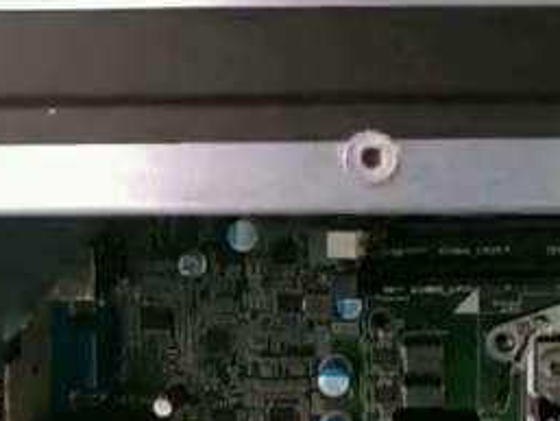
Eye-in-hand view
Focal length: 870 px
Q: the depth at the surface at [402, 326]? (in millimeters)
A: about 230 millimeters
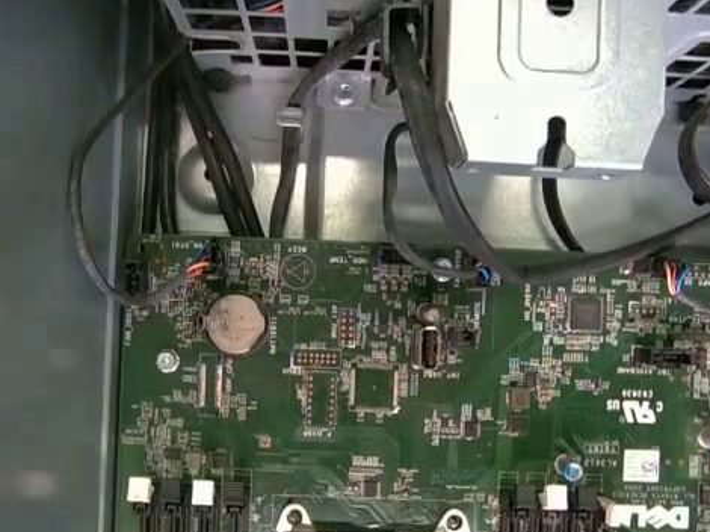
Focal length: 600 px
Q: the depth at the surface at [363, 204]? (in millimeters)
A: about 227 millimeters
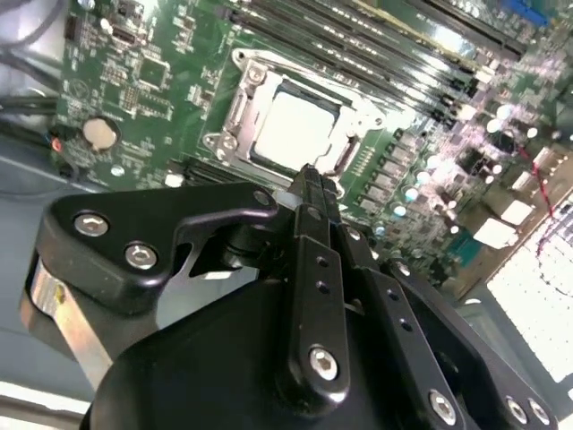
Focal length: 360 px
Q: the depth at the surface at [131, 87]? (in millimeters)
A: about 217 millimeters
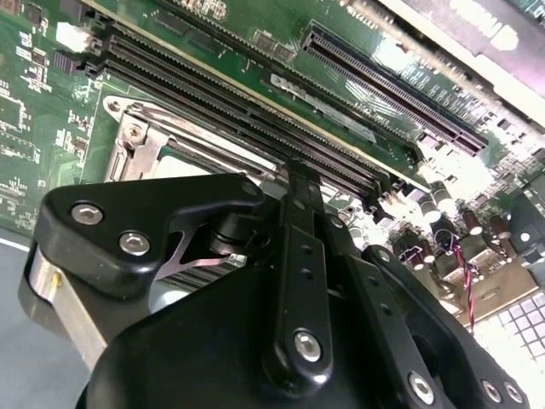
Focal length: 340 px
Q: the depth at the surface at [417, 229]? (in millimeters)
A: about 188 millimeters
